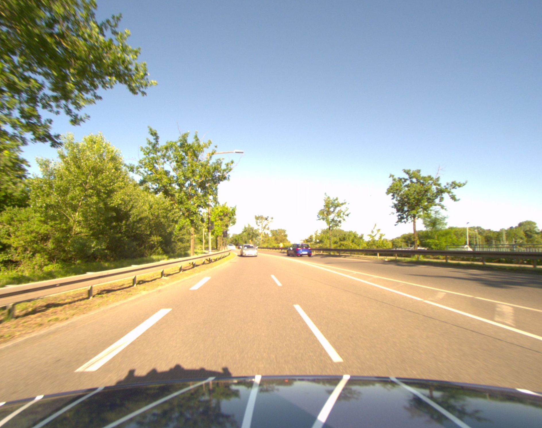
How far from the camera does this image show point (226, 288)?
9.44m

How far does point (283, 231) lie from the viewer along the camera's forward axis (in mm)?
70971

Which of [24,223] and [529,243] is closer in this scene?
[24,223]

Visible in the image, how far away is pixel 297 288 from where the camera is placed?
8.97 metres

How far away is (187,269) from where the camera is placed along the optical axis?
14.3 metres

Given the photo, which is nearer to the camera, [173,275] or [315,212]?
[173,275]

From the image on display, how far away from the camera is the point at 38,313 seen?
18.5ft

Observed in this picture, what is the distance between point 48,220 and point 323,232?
38374 millimetres

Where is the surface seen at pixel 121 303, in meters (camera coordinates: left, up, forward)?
(3.99, -2.38, 6.55)

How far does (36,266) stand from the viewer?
43.6 ft

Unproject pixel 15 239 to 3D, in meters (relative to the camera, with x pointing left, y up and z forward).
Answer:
(13.46, -1.35, 13.07)

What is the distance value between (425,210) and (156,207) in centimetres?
2107

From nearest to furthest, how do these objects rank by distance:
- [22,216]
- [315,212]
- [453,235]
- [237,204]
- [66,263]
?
1. [22,216]
2. [66,263]
3. [453,235]
4. [237,204]
5. [315,212]

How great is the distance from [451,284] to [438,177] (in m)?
11.1

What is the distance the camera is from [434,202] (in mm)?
18307

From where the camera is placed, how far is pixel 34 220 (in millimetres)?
13222

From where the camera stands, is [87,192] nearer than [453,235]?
Yes

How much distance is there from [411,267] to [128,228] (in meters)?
18.1

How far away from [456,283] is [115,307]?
10976mm

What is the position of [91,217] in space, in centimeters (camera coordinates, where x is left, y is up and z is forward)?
(1014, -22, 1436)

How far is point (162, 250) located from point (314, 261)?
47.6 feet

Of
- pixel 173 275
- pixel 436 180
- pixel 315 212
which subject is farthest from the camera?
pixel 315 212

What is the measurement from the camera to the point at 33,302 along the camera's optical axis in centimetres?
461
